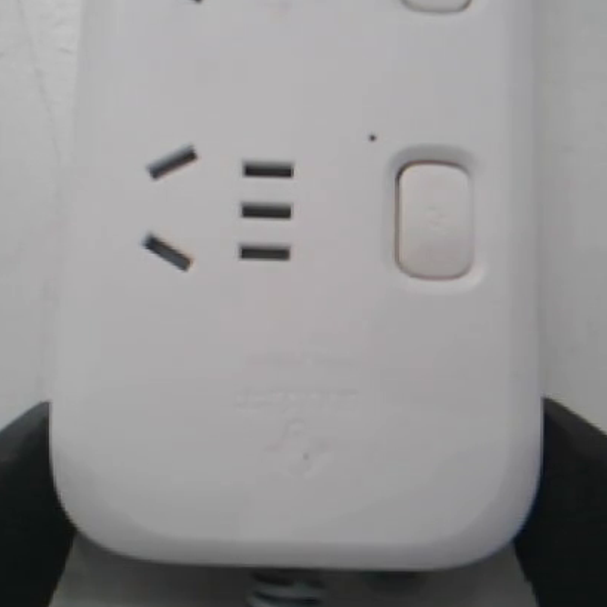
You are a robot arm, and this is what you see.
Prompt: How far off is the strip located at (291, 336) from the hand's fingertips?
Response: 1.2 inches.

